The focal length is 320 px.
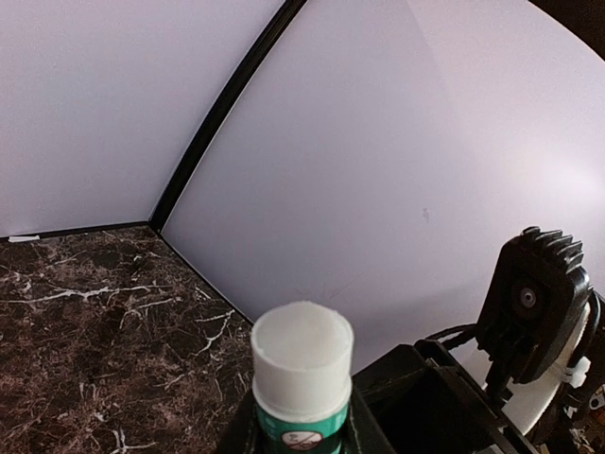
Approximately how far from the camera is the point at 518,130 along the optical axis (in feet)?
1.693

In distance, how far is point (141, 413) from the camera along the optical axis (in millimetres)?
336

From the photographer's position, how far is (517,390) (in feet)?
0.479

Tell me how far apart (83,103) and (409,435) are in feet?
1.877

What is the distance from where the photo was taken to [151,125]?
587 millimetres

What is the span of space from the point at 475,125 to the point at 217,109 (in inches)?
22.04

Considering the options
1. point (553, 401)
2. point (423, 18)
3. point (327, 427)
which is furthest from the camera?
point (423, 18)

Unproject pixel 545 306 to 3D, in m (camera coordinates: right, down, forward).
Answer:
(0.085, 0.027, 0.085)

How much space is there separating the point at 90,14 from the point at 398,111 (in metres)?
0.567

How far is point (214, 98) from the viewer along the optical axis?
27.36 inches

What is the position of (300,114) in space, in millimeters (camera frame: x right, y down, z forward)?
(12, -241, 663)

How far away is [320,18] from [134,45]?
16.41 inches

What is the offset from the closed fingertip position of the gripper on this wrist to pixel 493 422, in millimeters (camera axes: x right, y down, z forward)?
(84, 30, 12)

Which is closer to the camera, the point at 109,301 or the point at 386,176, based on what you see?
the point at 109,301

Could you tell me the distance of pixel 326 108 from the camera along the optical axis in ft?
2.111

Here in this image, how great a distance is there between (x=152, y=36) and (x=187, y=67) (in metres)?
0.123

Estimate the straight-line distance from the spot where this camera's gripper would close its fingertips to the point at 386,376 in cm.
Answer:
5.4

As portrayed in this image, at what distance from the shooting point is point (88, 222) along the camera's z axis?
0.589 m

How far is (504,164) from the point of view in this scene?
53.4 cm

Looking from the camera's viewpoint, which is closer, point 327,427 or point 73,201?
point 327,427

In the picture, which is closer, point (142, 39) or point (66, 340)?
point (66, 340)

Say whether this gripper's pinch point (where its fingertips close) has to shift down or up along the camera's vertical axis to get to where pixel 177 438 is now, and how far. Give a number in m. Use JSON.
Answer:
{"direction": "down", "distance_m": 0.214}

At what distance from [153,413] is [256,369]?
39.6 centimetres

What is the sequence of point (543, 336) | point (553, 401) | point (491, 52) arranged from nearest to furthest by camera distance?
point (543, 336) < point (553, 401) < point (491, 52)

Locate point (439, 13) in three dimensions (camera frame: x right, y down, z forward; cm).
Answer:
(30.8, -45.7, 54.1)

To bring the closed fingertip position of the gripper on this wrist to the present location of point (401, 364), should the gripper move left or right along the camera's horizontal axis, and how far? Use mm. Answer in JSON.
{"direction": "right", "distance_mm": 47}

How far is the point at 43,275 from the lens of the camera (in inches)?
15.71
